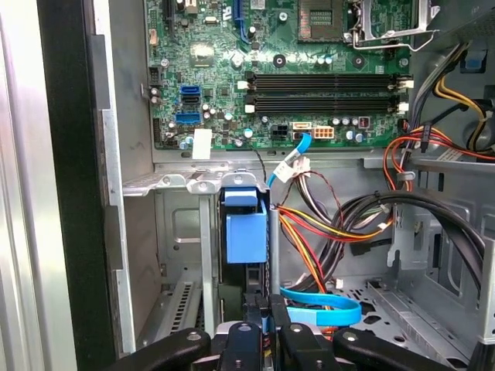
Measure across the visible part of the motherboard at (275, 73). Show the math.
Actual size: about 24.2 cm
Edges: (149, 75), (408, 71)
Size in the image = sqrt((408 - 149)^2 + (75 - 71)^2) = 259 px
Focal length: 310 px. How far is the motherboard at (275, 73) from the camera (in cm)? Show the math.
Distance from the camera = focal length * actual size / size in the image = 310 * 24.2 / 259 = 29.0 cm
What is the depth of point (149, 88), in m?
0.28
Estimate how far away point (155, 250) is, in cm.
29.9
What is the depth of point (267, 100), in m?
0.28
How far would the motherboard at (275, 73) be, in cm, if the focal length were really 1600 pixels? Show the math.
Distance from the camera = focal length * actual size / size in the image = 1600 * 24.2 / 259 = 149.5 cm
